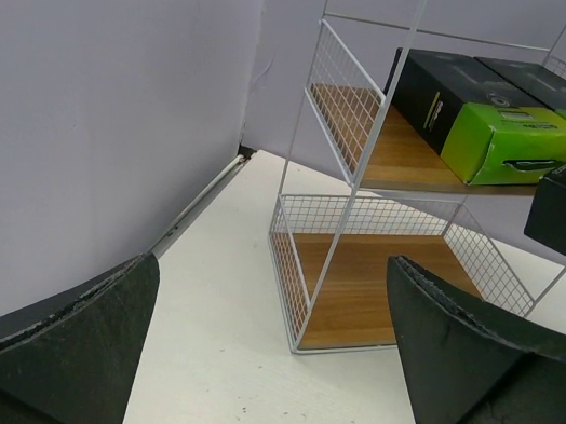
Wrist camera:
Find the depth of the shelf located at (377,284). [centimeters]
Its depth is about 58.1 cm.
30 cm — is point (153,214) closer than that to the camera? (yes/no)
No.
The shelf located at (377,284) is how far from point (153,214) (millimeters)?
321 mm or so.
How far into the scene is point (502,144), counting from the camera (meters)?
Close to 0.334 m.
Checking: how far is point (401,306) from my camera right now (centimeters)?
Around 13.0 cm.
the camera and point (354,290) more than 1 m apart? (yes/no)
No.
